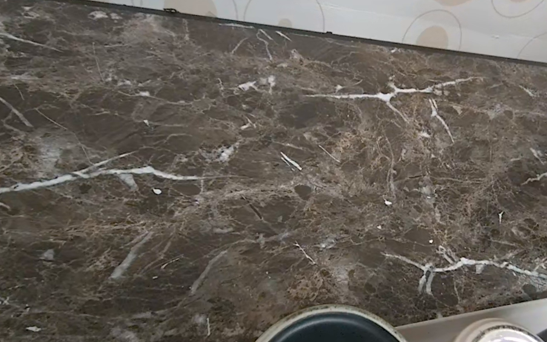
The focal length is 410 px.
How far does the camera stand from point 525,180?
17.39 inches

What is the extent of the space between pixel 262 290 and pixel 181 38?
0.284m

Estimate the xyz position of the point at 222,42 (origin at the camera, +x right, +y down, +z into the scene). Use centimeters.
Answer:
(-4.8, -13.1, 50.2)

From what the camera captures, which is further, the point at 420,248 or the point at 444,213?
the point at 444,213

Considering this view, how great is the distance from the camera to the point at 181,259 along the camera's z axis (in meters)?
0.342

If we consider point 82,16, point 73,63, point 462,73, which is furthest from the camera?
point 462,73

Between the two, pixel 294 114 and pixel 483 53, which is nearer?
pixel 294 114

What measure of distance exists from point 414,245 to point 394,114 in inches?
6.55

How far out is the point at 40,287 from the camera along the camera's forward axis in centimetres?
32.1

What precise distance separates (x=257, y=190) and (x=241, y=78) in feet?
0.451

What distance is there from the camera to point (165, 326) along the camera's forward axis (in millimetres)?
310

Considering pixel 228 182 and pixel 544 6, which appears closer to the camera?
pixel 228 182

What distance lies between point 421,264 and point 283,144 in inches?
6.97

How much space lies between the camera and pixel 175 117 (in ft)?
1.401

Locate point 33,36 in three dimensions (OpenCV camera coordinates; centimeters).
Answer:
(-20.8, -11.1, 46.2)

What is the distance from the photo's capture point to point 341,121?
45.6cm

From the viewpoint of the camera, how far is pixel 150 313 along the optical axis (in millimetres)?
315

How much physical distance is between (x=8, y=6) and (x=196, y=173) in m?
0.240

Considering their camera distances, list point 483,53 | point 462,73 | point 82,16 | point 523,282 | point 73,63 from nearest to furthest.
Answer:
point 523,282 → point 73,63 → point 82,16 → point 462,73 → point 483,53

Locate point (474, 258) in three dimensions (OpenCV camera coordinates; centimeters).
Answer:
(19.9, 8.1, 36.8)

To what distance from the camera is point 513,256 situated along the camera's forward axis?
374 millimetres

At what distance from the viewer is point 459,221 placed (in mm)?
394

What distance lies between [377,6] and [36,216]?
0.446 meters
